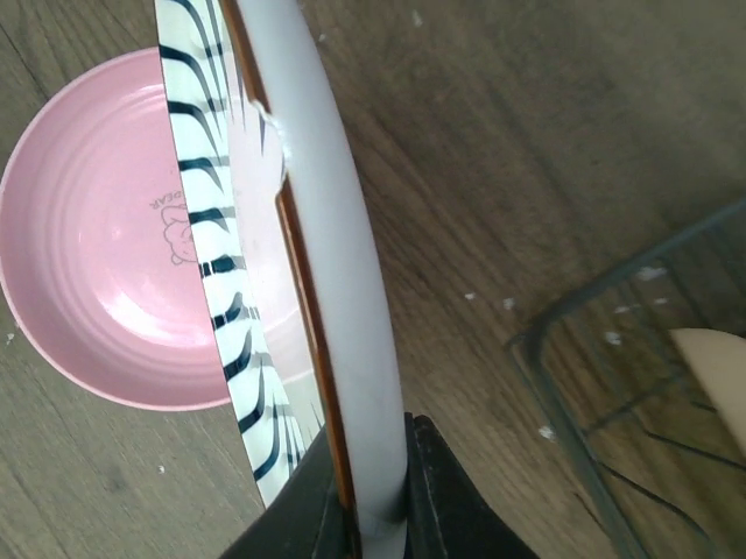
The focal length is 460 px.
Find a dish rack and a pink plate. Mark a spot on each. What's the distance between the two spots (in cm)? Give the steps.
Dish rack: at (659, 465), depth ~ 25.9 cm
Pink plate: at (99, 273), depth ~ 26.6 cm
Gap across the image ~ 34.4 cm
Depth gap = 26.6 - 25.9 = 0.7 cm
Straight-line distance = sqrt(gap across the image**2 + depth gap**2) = sqrt(34.4**2 + 0.7**2) = 34.4 cm
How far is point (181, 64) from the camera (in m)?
0.167
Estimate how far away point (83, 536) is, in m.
0.261
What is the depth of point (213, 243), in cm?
18.2
